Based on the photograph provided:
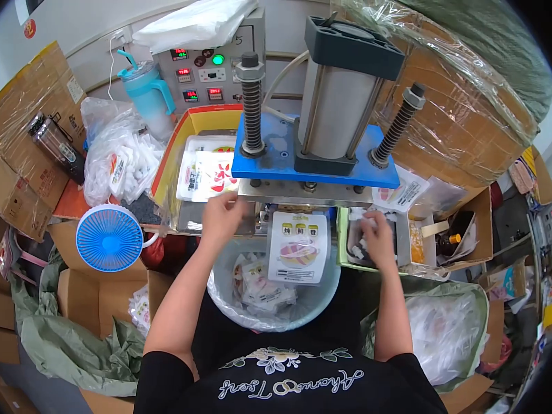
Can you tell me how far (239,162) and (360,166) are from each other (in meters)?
0.165

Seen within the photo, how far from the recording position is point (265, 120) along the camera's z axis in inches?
11.88

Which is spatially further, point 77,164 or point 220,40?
point 77,164

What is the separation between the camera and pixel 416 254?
44.9 centimetres

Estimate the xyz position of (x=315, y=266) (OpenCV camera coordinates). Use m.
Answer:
(0.083, 0.122, 0.417)

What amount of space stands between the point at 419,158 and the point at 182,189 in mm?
506

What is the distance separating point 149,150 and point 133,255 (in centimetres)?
30.6

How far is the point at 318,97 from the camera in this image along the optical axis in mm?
173

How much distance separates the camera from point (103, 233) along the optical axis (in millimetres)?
337

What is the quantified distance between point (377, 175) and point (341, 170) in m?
0.061

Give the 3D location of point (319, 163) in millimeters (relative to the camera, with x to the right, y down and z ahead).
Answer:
(52, -51, 244)

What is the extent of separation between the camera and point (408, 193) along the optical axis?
40.6 cm

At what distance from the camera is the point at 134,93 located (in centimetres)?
42.6

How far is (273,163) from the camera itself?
266 millimetres

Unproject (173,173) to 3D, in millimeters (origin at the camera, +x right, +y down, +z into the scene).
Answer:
(-253, -84, 479)

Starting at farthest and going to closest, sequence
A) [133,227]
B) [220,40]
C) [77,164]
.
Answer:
1. [77,164]
2. [133,227]
3. [220,40]

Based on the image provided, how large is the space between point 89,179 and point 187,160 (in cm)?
33.4

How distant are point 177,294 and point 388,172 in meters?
0.353

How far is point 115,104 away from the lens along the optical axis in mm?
535

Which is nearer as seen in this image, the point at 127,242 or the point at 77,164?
the point at 127,242

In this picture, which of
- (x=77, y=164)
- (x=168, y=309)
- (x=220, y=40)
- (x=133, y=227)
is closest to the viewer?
(x=168, y=309)

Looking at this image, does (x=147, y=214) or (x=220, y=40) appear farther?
(x=147, y=214)

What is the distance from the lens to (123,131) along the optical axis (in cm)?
47.5
